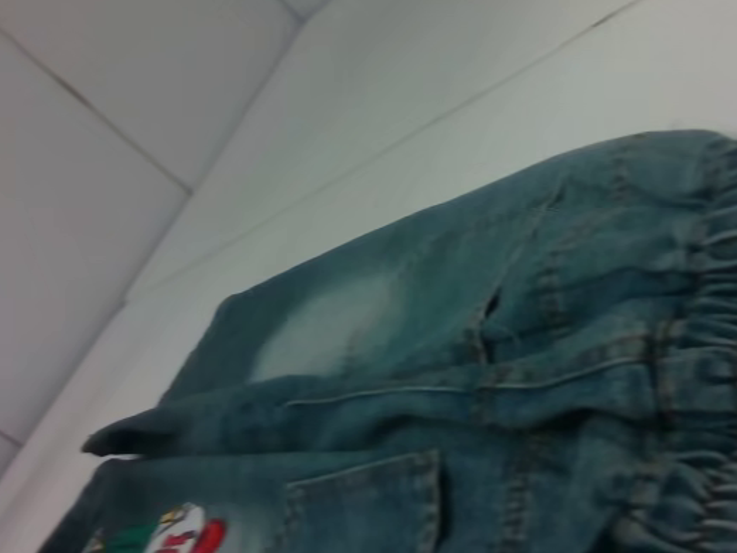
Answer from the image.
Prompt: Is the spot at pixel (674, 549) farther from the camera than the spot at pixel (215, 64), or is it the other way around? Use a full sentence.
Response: Depth comparison of the spot at pixel (674, 549) and the spot at pixel (215, 64): the farther is the spot at pixel (215, 64).

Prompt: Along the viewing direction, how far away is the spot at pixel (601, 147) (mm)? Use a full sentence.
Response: The estimated depth of the spot at pixel (601, 147) from the camera is 428 mm.

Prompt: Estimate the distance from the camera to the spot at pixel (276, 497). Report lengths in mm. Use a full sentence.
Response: The picture puts the spot at pixel (276, 497) at a depth of 436 mm.

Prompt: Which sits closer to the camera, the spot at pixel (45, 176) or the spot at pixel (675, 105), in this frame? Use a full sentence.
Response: In the comparison between the spot at pixel (45, 176) and the spot at pixel (675, 105), the closer to the camera is the spot at pixel (675, 105).

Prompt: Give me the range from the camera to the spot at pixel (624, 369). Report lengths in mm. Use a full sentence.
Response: The z-distance from the camera to the spot at pixel (624, 369) is 310 mm.

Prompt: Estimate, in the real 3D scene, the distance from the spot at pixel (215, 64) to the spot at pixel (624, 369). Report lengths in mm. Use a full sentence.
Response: A string stretched from the spot at pixel (215, 64) to the spot at pixel (624, 369) would measure 1037 mm.

